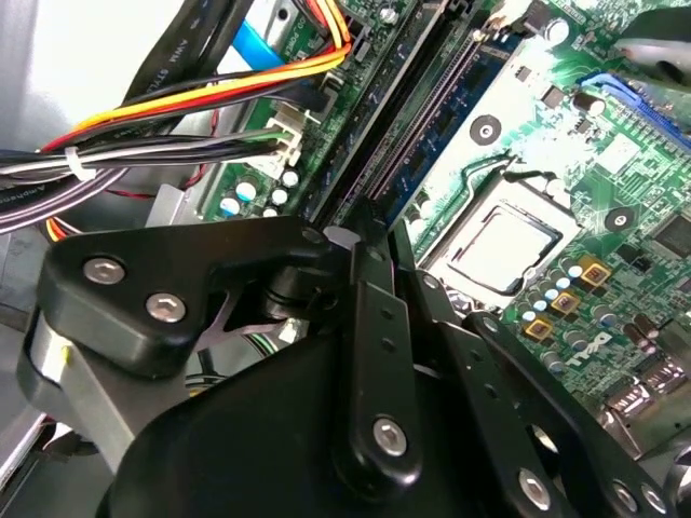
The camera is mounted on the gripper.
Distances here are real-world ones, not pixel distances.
(1) From the spot at (423,204), how far is the spot at (585,116)?
Solution: 0.068 m.
(2) From the spot at (638,168), how far is the spot at (590,48)?
Solution: 0.055 m.
(3) From the spot at (600,419), how far is the spot at (669,98)?
Solution: 0.187 m.
(4) What's the camera depth reading for the spot at (600,419)?
Solution: 0.239 m.
(5) What's the range from the camera to the spot at (638,168)?
Solution: 0.170 m.
(6) Is the spot at (585,116) at a shallower depth than the spot at (669,98)? (Y/N)
Solution: N.
